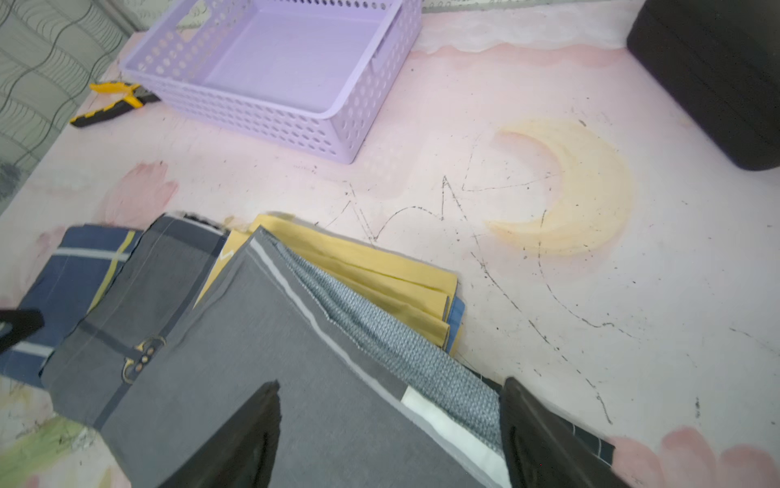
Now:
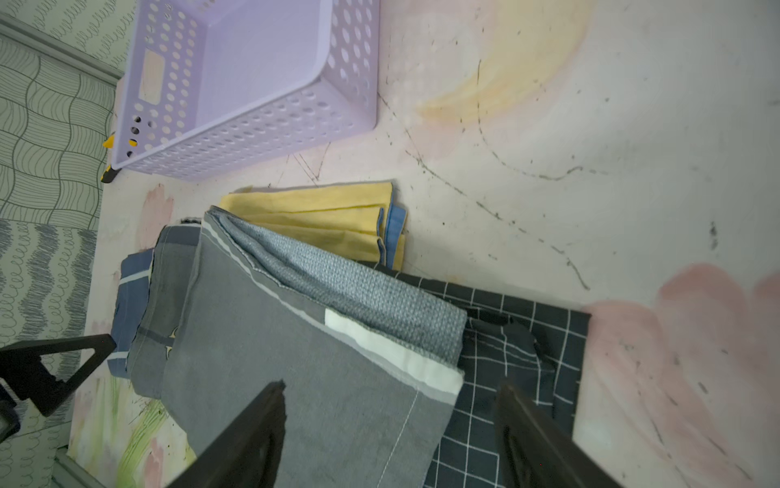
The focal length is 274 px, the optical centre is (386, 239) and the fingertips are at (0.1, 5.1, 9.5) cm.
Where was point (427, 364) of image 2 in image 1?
[504, 467]
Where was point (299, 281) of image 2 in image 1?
[373, 346]
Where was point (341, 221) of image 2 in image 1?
[403, 292]
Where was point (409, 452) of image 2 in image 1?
out of view
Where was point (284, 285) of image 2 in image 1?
[362, 347]
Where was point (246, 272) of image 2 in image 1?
[304, 315]
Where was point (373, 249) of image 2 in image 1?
[438, 332]
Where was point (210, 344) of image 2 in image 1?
[214, 377]
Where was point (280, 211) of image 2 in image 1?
[333, 257]
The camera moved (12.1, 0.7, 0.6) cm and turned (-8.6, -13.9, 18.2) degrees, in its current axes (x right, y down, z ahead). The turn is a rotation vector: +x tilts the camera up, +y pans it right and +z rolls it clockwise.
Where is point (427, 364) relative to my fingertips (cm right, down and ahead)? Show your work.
Match in image 1: (504, 467)
Lens distortion: small
With the camera's turn undone = (504, 467) rotated by (8.6, 13.9, -18.2) degrees = (643, 377)
Parallax in x = 643 − 427 = 216 px
Pixels from centre = 643 − 386 = 257 px
Depth = (focal length × move right − pixels from centre × move ahead) ÷ parallax = (274 × 12.1 − 257 × 0.6) ÷ 216 = (3315.4 − 154.2) ÷ 216 = 3161.2 ÷ 216 = 14.6 cm
Right of the camera ≈ 2.2 cm
Down from the camera ≈ 6.3 cm
Offset = (right, down, depth) − fingertips = (2.2, 6.3, 14.6) − (0.1, 5.1, 9.5) = (2.1, 1.2, 5.1) cm
Would closing now pinch that exact spot? no
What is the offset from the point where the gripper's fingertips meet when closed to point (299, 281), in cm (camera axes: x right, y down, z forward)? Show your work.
Match in image 1: (373, 346)
Lens distortion: small
With the camera's turn undone = (373, 346) rotated by (8.6, 13.9, -18.2) degrees = (466, 292)
Parallax in x = 466 − 299 = 167 px
Pixels from centre = 466 − 386 = 80 px
Depth = (focal length × move right − pixels from centre × move ahead) ÷ parallax = (274 × 12.1 − 80 × 0.6) ÷ 167 = (3315.4 − 48) ÷ 167 = 3267.4 ÷ 167 = 19.6 cm
Right of the camera ≈ -6.2 cm
Down from the camera ≈ 2.8 cm
Offset = (right, down, depth) − fingertips = (-6.2, 2.8, 19.6) − (0.1, 5.1, 9.5) = (-6.3, -2.3, 10.1) cm
Would closing now pinch that exact spot? no
